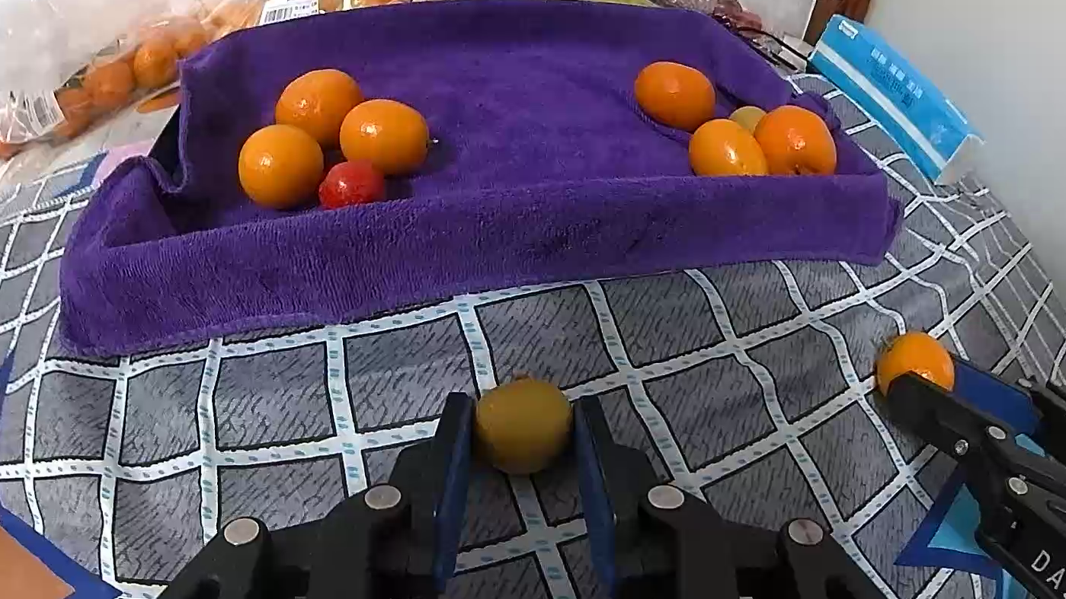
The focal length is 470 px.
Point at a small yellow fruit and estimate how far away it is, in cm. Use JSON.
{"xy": [523, 419], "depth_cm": 10.8}
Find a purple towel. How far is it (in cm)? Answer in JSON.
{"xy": [527, 192], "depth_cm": 13.4}
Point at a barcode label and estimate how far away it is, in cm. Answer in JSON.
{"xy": [302, 4], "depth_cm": 25.9}
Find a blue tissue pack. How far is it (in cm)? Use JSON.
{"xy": [870, 72], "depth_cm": 26.6}
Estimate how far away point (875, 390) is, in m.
0.137
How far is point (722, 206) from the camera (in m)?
0.152
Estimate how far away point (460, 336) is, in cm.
14.1
